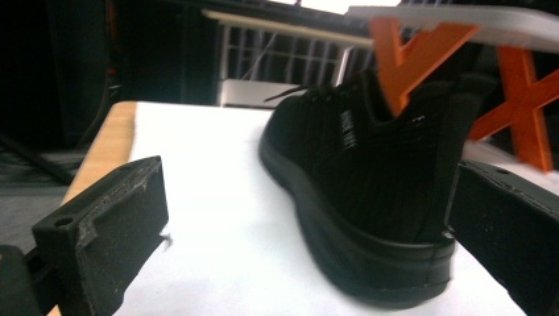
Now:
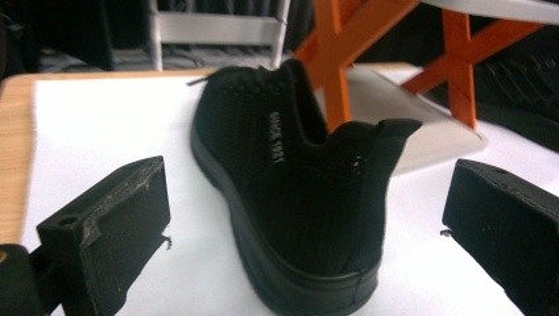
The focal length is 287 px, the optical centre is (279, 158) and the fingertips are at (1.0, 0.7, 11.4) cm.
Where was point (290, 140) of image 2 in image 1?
[362, 127]
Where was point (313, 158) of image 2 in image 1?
[384, 135]
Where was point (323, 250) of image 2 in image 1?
[397, 215]
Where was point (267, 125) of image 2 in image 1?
[339, 122]
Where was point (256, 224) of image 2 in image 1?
[326, 203]
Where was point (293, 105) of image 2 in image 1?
[365, 101]
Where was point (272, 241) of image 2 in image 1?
[343, 214]
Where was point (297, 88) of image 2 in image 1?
[368, 88]
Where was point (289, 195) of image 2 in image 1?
[361, 172]
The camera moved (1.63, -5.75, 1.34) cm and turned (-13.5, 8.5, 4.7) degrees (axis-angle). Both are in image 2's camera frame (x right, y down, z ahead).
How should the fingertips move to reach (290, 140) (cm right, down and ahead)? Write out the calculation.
Same point in image 1: (362, 127)
Lens distortion: small
With the camera's turn undone = (362, 127) rotated by (13.5, -8.5, -4.7) degrees = (315, 52)
Parallax in y = 52 - 140 = -88 px
Pixels from centre = 52 - 158 = -106 px
Depth = (focal length * move down - pixels from centre * move ahead) / parallax = (287 * (-5.75) - (-106) * 1.34) / (-88) = (-1650.25 - (-142.04)) / (-88) = -1508.21 / (-88) = 17.1 cm
Right of the camera = (x - centre x) * depth / focal length = (290 - 279) * 17.1 / 287 = 0.7 cm
Down from the camera = (y - centre y) * depth / focal length = (140 - 158) * 17.1 / 287 = -1.1 cm
From the fingertips = (right, down, depth) - fingertips = (0.7, -1.1, 17.1) - (1.0, 0.7, 11.4) = (-0.3, -1.8, 5.7) cm
Between the fingers? no
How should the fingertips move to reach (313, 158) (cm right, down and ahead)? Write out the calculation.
Same point in image 1: (384, 135)
Lens distortion: small
With the camera's turn undone = (384, 135) rotated by (13.5, -8.5, -4.7) degrees = (337, 60)
Parallax in y = 60 - 158 = -98 px
Pixels from centre = 60 - 158 = -98 px
Depth = (focal length * move down - pixels from centre * move ahead) / parallax = (287 * (-5.75) - (-98) * 1.34) / (-98) = (-1650.25 - (-131.32)) / (-98) = -1518.93 / (-98) = 15.5 cm
Right of the camera = (x - centre x) * depth / focal length = (313 - 279) * 15.5 / 287 = 1.8 cm
Down from the camera = (y - centre y) * depth / focal length = (158 - 158) * 15.5 / 287 = 0.0 cm
From the fingertips = (right, down, depth) - fingertips = (1.8, 0.0, 15.5) - (1.0, 0.7, 11.4) = (0.8, -0.7, 4.1) cm
Between the fingers? no
